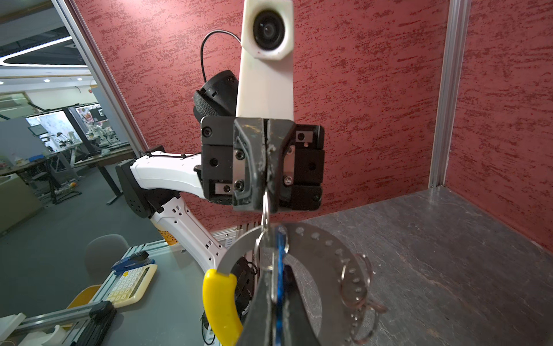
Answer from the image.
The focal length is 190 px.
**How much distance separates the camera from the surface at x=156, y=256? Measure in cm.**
I'd estimate 76 cm.

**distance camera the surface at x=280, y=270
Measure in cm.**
8 cm, roughly.

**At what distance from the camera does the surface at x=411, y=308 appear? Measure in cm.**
The camera is 43 cm from the surface at x=411, y=308.

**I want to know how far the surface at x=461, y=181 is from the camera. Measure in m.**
Roughly 0.67 m.

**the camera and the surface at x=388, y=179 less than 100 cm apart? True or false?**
True

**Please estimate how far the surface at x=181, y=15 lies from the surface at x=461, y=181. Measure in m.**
Approximately 1.01 m.

